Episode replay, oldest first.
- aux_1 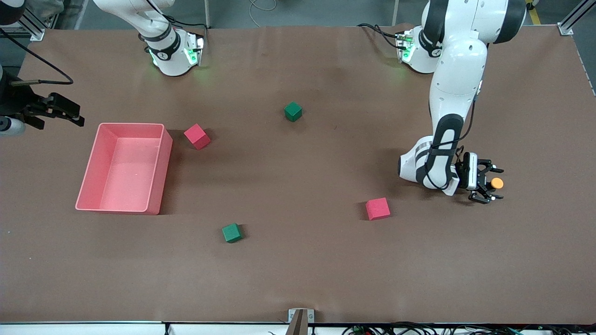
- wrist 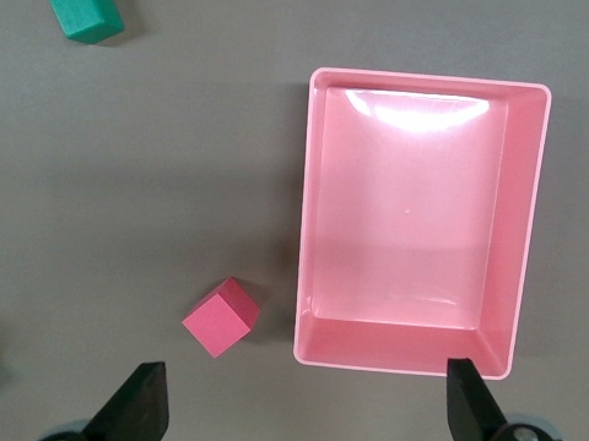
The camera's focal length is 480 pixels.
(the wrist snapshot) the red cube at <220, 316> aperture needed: 9 centimeters
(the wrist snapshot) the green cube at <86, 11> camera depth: 52 centimeters
